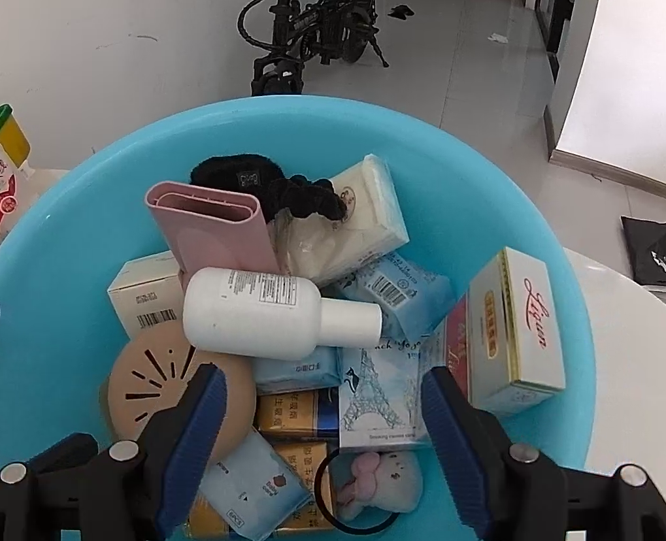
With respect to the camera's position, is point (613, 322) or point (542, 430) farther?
point (613, 322)

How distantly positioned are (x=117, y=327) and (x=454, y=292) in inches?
8.61

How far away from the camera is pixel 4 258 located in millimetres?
175

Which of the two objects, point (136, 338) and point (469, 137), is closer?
point (136, 338)

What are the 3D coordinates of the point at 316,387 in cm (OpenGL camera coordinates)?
(-0.8, -6.2, -20.6)

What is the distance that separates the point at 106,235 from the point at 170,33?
112.4 cm

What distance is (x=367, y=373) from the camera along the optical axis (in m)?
0.208

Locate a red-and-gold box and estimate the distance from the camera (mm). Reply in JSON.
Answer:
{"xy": [512, 334], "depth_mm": 124}

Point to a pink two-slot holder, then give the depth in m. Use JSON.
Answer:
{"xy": [217, 236], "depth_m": 0.178}

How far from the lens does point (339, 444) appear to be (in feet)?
0.609

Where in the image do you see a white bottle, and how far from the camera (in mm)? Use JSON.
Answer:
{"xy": [257, 314], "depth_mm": 168}

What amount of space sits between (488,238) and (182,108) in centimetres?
128.6

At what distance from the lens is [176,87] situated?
3.739ft

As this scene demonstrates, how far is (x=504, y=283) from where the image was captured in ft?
0.451

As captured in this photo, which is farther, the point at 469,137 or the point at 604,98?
the point at 469,137

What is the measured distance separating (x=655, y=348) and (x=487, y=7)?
2.839 metres

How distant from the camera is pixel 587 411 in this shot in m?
0.113

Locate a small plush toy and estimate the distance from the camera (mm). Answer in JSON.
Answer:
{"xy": [381, 477], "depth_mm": 184}

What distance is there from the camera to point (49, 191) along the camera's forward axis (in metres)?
0.203

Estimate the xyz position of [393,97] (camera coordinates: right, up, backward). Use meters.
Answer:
(0.265, 0.749, -1.618)

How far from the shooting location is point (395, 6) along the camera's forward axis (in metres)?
2.211
